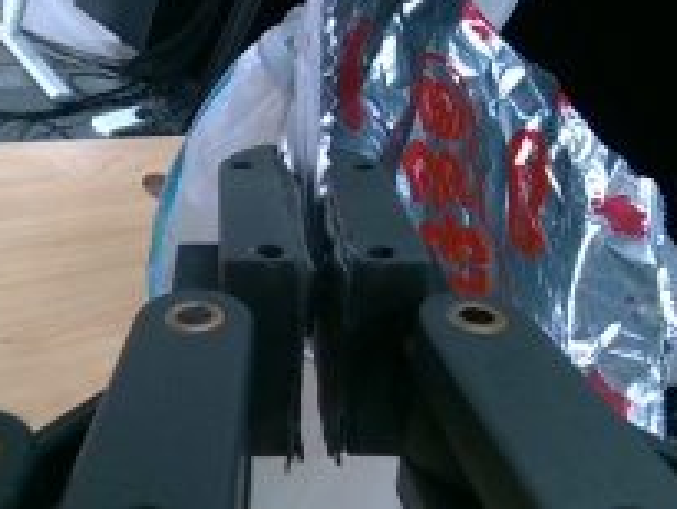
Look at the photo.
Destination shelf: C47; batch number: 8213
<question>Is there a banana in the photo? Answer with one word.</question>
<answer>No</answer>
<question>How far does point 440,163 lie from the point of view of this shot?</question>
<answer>About 14.6 cm.</answer>
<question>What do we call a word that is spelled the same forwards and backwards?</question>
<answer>A word spelled the same forwards and backwards is called a palindrome.</answer>
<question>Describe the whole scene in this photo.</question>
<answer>A dark grey two-fingered gripper holds a shiny silver wrapper with red markings. Behind it are a pale, translucent item with a blue edge and a light wooden surface. Dark cables and a white leg-like bar can be seen in the upper left.</answer>
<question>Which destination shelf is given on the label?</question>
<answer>Shelf C47</answer>
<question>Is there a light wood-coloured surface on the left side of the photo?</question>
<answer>Yes, a light wood-coloured surface is visible on the left.</answer>
